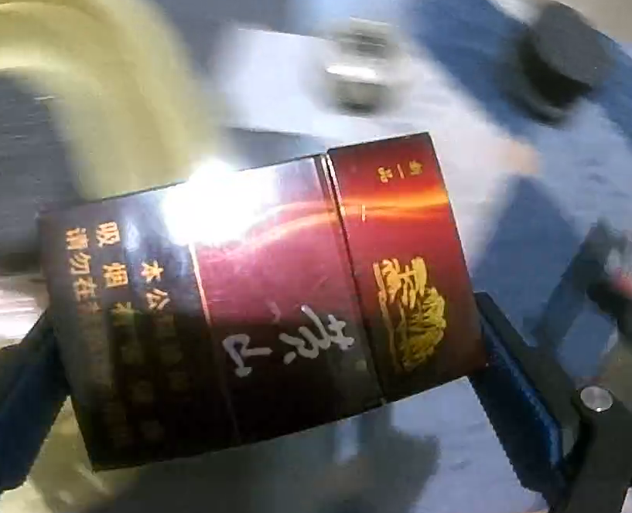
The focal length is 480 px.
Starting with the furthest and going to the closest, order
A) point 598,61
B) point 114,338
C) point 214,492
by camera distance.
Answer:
point 598,61 → point 214,492 → point 114,338

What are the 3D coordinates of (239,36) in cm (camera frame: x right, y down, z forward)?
(-4.1, -11.9, 24.1)

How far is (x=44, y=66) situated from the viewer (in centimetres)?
20.7

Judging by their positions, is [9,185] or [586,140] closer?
[9,185]

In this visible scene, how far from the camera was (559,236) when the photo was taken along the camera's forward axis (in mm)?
255

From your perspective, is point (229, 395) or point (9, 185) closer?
point (229, 395)

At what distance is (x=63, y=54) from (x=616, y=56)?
400 millimetres

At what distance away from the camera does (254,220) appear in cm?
8.8

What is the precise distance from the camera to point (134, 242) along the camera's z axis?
0.276 ft

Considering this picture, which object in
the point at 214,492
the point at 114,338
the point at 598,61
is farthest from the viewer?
the point at 598,61

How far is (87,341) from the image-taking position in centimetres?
8.2

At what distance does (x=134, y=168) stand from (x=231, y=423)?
0.15 metres

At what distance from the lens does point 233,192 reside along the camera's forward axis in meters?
0.09

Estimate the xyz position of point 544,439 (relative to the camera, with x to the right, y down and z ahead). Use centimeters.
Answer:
(4.0, 3.3, 7.3)

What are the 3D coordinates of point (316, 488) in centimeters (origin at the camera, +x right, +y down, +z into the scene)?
(0.2, 10.2, 19.4)

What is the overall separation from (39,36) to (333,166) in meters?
0.21

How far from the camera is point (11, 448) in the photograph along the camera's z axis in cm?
6.7

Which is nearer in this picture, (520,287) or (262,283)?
(262,283)

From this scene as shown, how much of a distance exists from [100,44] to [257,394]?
194mm

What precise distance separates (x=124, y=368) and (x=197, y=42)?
205mm

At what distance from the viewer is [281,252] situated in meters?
0.09

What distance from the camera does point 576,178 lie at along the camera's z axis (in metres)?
0.27

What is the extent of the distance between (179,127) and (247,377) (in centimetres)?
13.7
